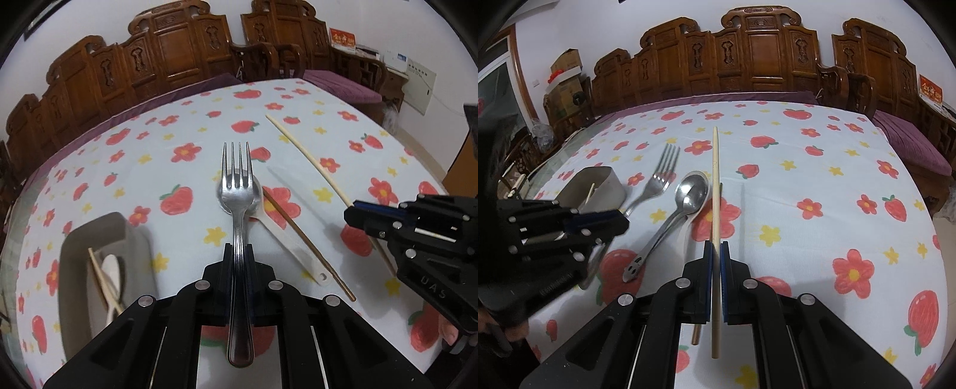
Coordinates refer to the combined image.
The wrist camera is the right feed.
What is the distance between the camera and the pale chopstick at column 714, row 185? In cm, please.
14.3 cm
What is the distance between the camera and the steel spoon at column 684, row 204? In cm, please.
22.5 cm
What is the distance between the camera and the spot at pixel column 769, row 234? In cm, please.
19.7 cm
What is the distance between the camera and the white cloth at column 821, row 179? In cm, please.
24.1 cm
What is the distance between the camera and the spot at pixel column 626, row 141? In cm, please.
47.0 cm
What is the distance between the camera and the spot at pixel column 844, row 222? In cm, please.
18.5 cm
